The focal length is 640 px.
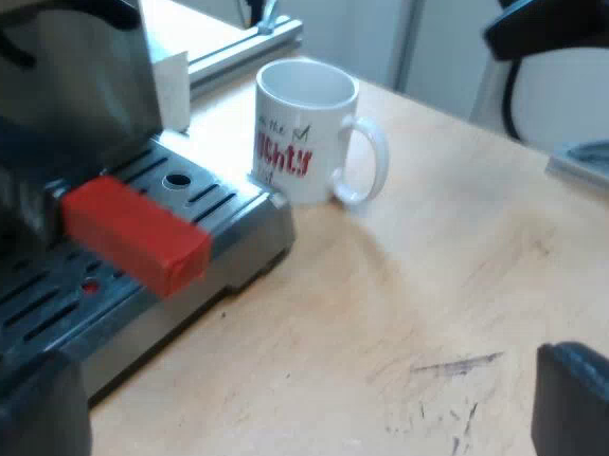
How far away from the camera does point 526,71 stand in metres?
1.38

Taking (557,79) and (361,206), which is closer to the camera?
(361,206)

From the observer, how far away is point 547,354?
0.374 feet

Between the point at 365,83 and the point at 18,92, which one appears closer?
the point at 18,92

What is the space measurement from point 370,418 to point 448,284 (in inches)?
5.55

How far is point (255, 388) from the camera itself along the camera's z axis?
0.39 meters

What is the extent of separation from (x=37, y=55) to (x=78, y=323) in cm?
15.7

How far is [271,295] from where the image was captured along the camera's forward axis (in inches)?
17.79

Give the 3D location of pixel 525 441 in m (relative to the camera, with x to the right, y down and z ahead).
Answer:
(0.132, 0.127, 0.382)

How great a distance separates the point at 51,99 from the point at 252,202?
5.52 inches

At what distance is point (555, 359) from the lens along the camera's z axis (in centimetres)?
11.0

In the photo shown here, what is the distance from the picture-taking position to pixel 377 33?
140.8 centimetres

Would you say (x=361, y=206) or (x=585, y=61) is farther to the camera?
(x=585, y=61)

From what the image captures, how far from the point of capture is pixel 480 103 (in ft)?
4.52

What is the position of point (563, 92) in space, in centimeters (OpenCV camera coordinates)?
(53.7, -28.0, 135.6)

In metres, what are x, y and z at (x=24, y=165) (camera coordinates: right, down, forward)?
(-0.090, -0.020, 0.209)

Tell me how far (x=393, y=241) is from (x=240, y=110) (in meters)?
0.23

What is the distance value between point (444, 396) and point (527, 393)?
0.06 m

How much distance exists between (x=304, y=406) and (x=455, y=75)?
3.616 feet

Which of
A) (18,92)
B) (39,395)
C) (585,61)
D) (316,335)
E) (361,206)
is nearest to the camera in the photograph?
(39,395)

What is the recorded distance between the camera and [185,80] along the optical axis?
22.73 inches

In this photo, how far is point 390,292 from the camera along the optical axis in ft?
1.54

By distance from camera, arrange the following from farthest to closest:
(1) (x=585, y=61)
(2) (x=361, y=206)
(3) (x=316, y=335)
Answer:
(1) (x=585, y=61), (2) (x=361, y=206), (3) (x=316, y=335)
